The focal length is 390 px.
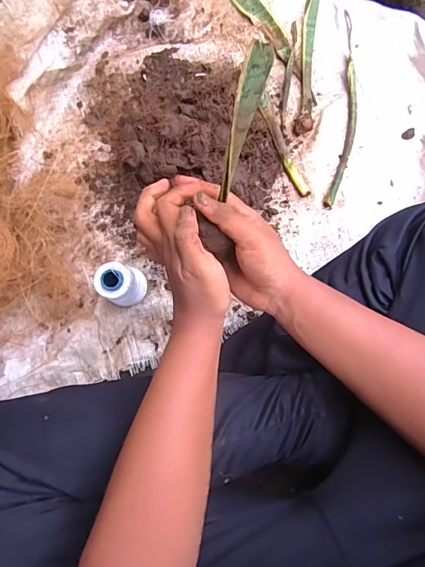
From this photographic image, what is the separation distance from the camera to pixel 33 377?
1.851 feet

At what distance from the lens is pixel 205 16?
25.73 inches

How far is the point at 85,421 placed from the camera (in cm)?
41.0

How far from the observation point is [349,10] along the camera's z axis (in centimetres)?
63.5

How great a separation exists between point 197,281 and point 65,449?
199 millimetres

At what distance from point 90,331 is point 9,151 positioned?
27.9cm

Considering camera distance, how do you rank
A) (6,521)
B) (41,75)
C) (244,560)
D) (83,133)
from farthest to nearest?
(83,133)
(41,75)
(244,560)
(6,521)

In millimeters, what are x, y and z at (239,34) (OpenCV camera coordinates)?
(46, -431, 651)

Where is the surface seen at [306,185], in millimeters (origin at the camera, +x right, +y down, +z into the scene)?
(150, -156, 611)

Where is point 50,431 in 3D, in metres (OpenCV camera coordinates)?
(-0.153, 0.139, 0.395)

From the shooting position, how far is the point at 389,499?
1.293 ft

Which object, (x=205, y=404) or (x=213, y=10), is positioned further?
(x=213, y=10)

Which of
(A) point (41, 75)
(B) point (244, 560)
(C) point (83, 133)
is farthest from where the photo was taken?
(C) point (83, 133)

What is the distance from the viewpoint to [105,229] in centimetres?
60.6

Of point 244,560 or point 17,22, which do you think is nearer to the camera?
point 244,560

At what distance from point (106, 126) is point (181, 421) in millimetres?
478

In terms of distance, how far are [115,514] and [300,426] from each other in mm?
217

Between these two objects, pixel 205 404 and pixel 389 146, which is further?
pixel 389 146

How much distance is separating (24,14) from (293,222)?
0.56 meters

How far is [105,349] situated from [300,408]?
0.938ft

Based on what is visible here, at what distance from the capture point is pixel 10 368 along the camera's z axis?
57.2 centimetres

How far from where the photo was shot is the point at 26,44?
2.101 feet

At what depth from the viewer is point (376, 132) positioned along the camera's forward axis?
0.63m
